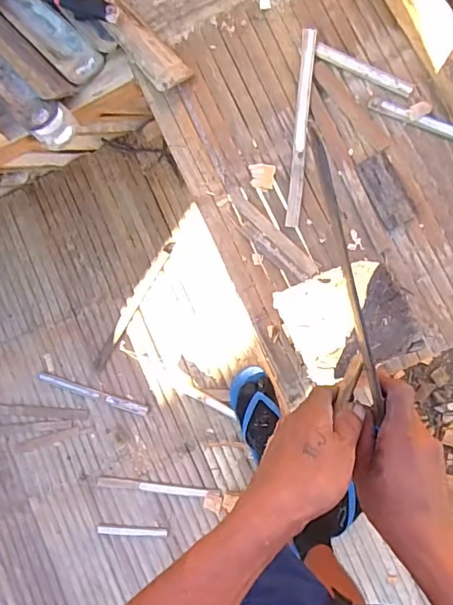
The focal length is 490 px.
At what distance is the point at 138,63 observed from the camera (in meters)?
0.832

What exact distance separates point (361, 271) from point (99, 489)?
1.022 m

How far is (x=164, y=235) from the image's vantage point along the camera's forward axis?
4.275 feet

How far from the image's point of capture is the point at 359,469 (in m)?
0.394

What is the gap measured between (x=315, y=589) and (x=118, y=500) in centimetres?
73.8

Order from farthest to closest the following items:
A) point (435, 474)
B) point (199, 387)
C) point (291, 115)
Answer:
point (199, 387) > point (291, 115) > point (435, 474)

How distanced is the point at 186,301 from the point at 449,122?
0.723 meters

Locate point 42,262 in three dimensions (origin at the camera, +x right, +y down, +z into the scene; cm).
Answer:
(-48.9, -10.5, 134.4)

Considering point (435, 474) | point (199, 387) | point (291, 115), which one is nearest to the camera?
point (435, 474)

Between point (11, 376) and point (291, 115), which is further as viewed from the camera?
point (11, 376)

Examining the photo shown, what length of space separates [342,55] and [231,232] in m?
0.337

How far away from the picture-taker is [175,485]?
1.221 meters

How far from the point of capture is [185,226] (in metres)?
1.291

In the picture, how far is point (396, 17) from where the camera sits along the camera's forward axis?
0.785m

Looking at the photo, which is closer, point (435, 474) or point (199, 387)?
point (435, 474)

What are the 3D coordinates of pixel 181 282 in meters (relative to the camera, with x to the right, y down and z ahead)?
(-0.115, -0.051, 1.267)

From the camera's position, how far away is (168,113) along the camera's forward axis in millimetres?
829

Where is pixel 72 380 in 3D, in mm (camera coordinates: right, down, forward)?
(-398, 203, 1296)

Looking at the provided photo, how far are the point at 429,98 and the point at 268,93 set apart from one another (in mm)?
254

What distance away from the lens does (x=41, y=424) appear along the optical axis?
4.231 ft

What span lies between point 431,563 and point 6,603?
1.272m

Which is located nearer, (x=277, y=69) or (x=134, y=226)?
(x=277, y=69)

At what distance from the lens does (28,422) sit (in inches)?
50.84
